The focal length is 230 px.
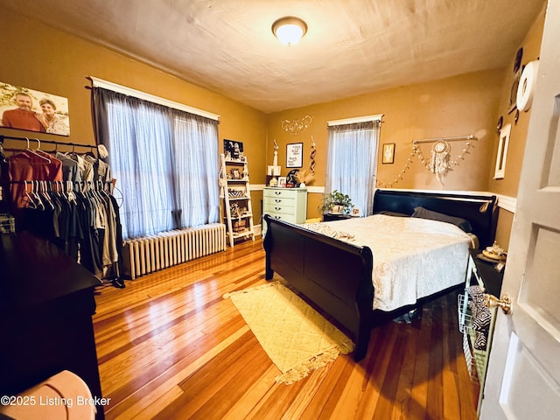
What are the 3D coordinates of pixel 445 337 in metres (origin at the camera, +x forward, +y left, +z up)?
(1.88, -1.37, -1.05)

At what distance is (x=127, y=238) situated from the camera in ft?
9.55

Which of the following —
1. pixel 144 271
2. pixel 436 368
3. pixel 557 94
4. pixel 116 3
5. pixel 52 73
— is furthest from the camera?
pixel 144 271

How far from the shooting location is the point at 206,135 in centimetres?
373

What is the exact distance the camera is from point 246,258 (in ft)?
12.0

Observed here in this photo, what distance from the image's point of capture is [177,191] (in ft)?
11.1

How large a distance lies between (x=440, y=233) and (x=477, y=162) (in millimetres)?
1363

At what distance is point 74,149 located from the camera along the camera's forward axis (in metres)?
2.46

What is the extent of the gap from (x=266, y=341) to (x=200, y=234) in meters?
2.22

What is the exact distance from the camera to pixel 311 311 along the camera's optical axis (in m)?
2.22

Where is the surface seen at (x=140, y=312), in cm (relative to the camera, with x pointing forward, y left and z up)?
(216, 132, -98)

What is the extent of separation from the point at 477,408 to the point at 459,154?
297 centimetres

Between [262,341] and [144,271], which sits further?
[144,271]

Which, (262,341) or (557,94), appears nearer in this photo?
(557,94)

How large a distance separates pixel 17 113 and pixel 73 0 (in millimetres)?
1126

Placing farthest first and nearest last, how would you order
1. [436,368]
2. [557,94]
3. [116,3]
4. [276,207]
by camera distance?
[276,207] → [116,3] → [436,368] → [557,94]

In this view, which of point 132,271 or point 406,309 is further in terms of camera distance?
point 132,271

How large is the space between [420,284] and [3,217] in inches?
135

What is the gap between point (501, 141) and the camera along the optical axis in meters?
2.52

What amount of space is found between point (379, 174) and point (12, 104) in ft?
14.6

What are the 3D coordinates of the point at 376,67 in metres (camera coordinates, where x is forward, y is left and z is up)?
(2.90, -1.23, 1.82)

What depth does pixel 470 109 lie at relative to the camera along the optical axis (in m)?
3.01

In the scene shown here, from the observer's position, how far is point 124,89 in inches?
108
